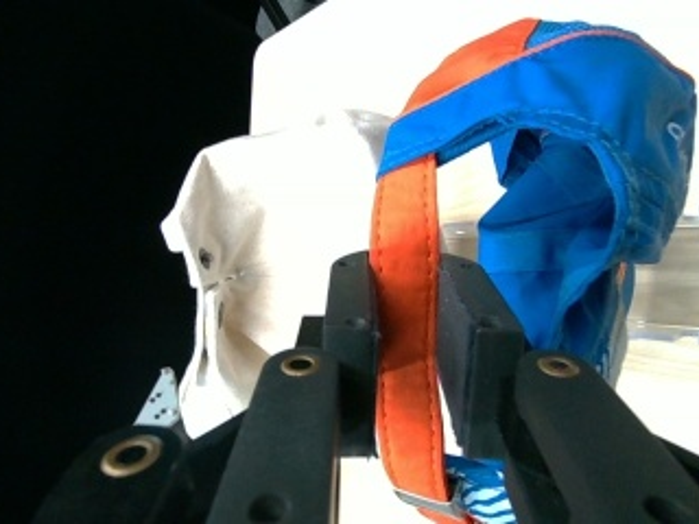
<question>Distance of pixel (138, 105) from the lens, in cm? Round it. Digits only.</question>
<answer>118</answer>
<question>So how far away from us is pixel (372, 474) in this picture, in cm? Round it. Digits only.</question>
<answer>47</answer>
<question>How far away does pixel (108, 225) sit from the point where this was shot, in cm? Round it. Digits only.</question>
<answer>113</answer>
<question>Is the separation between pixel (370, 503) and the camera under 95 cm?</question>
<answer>Yes</answer>
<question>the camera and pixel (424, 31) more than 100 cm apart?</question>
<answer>No</answer>
